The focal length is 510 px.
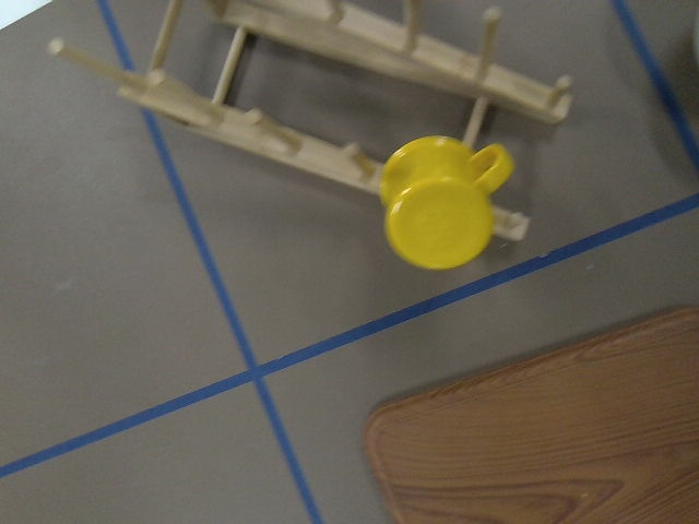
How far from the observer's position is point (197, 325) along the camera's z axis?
0.456 metres

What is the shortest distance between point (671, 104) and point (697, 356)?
195 millimetres

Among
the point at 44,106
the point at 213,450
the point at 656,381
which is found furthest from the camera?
the point at 44,106

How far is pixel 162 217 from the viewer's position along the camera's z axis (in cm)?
46.3

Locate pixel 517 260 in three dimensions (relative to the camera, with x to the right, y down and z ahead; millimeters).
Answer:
(136, -3, 412)

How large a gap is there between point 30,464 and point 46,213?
24.2 cm

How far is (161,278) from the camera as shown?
462 mm

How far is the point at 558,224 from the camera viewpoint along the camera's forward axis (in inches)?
16.00

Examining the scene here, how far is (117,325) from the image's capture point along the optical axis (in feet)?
1.540

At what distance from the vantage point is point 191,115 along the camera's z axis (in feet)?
1.244

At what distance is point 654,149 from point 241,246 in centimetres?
34.7

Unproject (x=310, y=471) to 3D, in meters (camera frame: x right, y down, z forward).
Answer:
(-0.033, 0.179, 0.437)

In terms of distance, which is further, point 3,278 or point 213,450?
point 3,278

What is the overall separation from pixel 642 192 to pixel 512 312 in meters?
0.137

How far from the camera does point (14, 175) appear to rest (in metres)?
0.489

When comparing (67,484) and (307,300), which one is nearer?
(307,300)

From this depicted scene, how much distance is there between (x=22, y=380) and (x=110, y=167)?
0.223 metres

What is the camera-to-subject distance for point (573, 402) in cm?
39.0

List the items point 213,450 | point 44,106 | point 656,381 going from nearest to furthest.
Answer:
point 656,381, point 213,450, point 44,106

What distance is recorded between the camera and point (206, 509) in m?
0.454

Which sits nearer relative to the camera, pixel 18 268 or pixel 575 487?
pixel 575 487

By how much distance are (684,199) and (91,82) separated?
524 mm

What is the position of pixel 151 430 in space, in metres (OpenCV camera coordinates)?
(-0.181, 0.152, 0.463)
